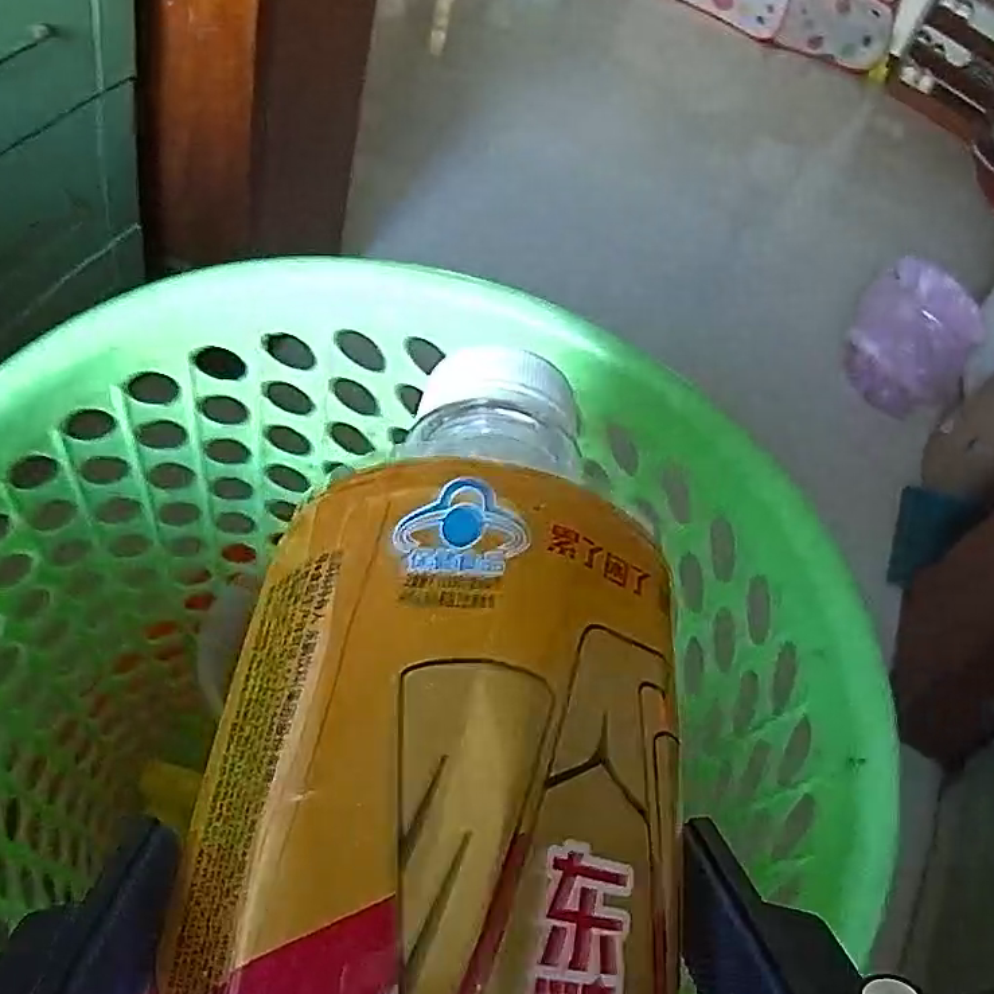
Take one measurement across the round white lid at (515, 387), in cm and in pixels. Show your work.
True size ≈ 2.6 cm
Opposite edges: (428, 378), (571, 393)
Size in pixels = √((571 − 428)² + (393 − 378)²) = 144 px
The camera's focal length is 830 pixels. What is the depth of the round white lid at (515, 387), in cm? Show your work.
Distance = focal length × true size ÷ size in pixels = 830 × 2.6 ÷ 144 = 15.0 cm
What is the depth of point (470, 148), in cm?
165.9
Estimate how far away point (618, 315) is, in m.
1.44
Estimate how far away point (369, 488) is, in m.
0.11
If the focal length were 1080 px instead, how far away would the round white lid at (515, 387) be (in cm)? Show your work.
Distance = focal length × true size ÷ size in pixels = 1080 × 2.6 ÷ 144 = 19.5 cm
